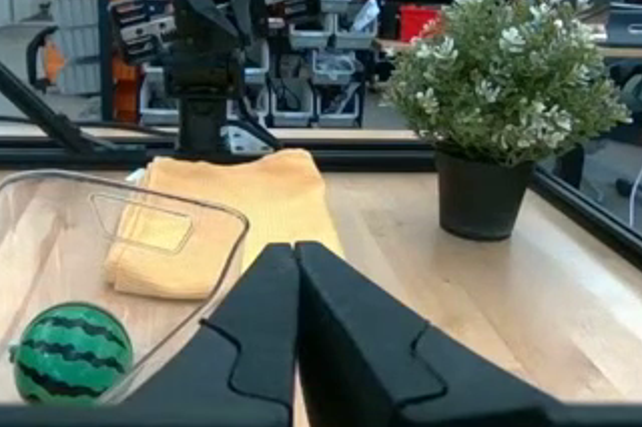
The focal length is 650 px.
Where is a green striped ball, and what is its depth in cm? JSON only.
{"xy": [71, 355], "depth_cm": 32.5}
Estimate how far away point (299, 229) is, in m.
0.554
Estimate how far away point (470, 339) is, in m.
0.430
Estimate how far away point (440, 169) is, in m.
0.584
